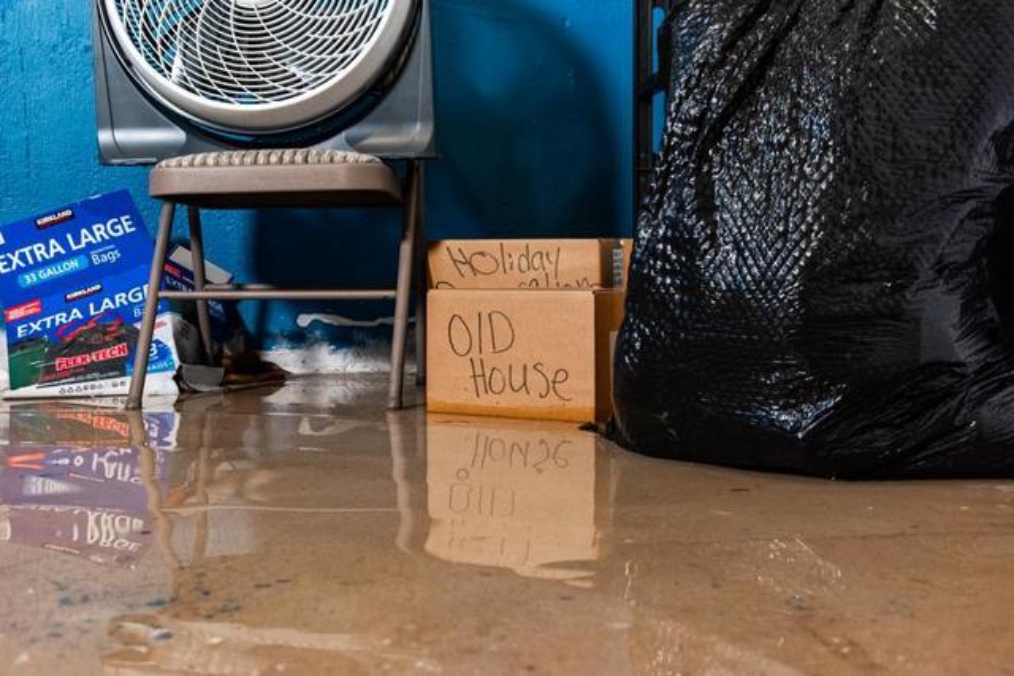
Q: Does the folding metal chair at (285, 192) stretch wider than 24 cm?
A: yes
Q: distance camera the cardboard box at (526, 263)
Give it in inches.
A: 88.4 in
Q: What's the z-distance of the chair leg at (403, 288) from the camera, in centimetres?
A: 228.7 cm
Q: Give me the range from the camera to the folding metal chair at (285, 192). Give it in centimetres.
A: 220.5 cm
